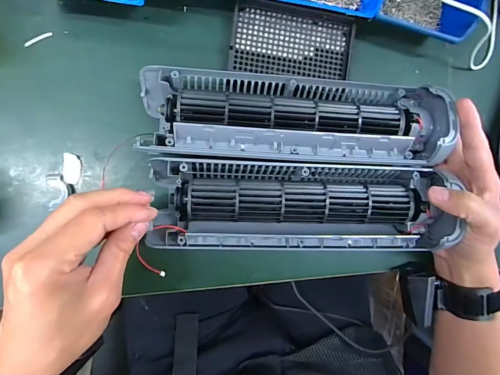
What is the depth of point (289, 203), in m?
0.292
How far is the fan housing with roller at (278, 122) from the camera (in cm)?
31.0
